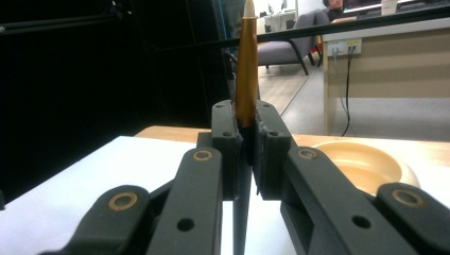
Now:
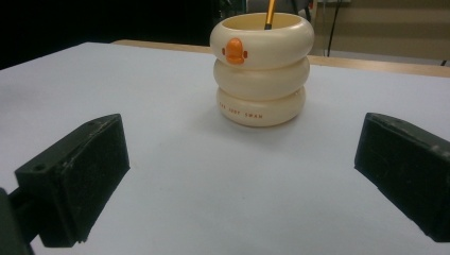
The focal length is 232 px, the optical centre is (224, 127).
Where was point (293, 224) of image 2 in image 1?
out of view
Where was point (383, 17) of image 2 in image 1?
[397, 63]
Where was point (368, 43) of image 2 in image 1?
[387, 88]
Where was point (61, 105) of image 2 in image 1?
hidden
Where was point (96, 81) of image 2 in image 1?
hidden
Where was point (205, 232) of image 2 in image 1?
out of view
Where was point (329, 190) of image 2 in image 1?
out of view
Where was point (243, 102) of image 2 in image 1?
out of view
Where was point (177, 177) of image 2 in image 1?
out of view
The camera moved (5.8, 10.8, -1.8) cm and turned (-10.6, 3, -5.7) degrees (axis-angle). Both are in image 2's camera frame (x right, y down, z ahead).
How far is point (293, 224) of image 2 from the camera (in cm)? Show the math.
Match in image 1: out of view, so can't triangulate
Depth by eye: about 15.7 cm
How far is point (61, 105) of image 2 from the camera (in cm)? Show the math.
Match in image 1: hidden, so can't triangulate
Depth by eye: about 33.3 cm
